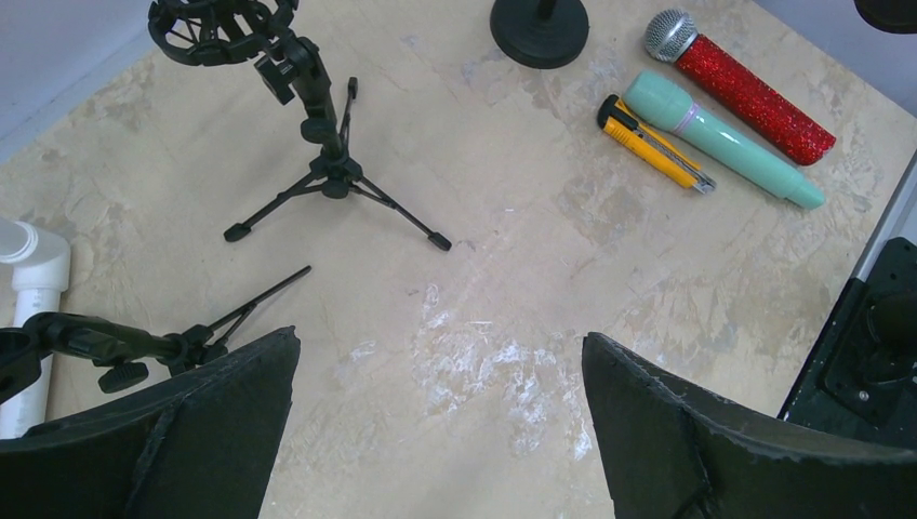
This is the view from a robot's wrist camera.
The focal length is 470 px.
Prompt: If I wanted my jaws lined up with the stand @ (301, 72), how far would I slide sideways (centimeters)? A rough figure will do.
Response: left by 8 cm

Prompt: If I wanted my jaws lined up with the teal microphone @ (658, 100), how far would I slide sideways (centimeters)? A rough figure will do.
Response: right by 20 cm

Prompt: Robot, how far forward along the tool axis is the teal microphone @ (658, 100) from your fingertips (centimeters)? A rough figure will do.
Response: 35 cm

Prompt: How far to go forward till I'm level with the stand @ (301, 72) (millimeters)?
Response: 175 mm

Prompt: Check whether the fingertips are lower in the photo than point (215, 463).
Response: no

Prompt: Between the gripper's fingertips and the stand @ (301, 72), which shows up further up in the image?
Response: the stand @ (301, 72)

